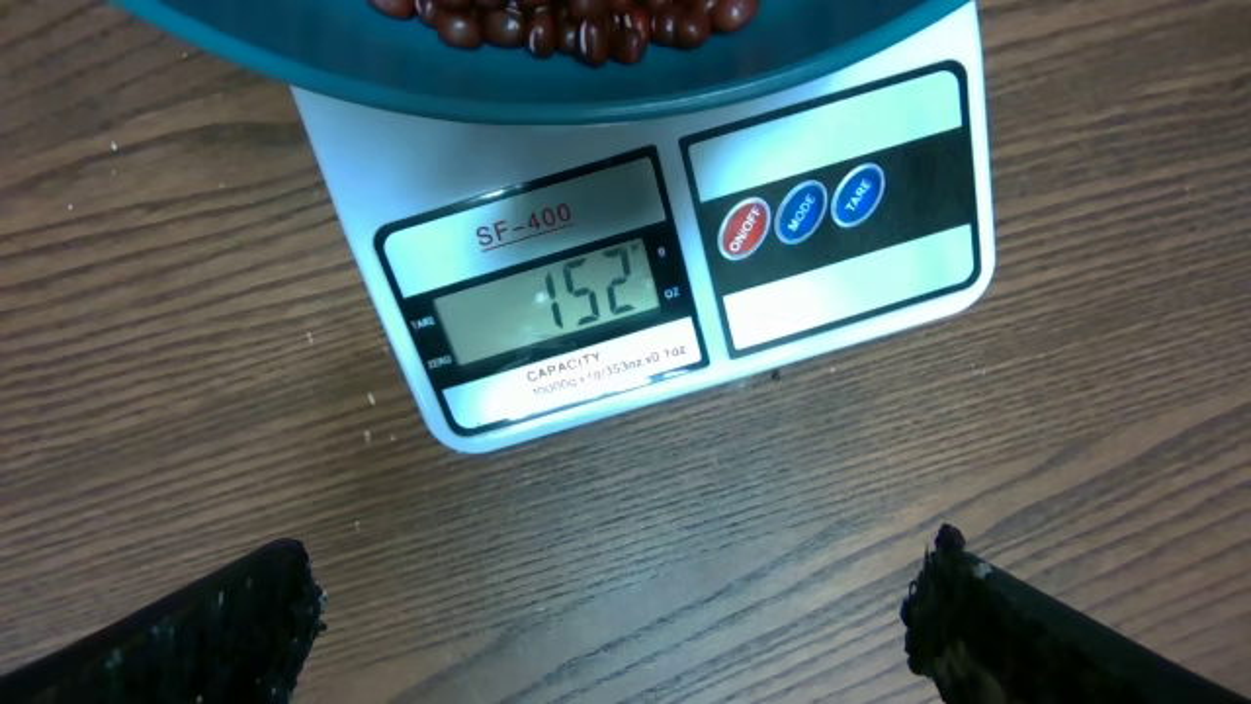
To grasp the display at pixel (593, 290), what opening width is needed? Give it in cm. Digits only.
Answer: 1.7
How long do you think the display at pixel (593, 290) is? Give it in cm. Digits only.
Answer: 5.2
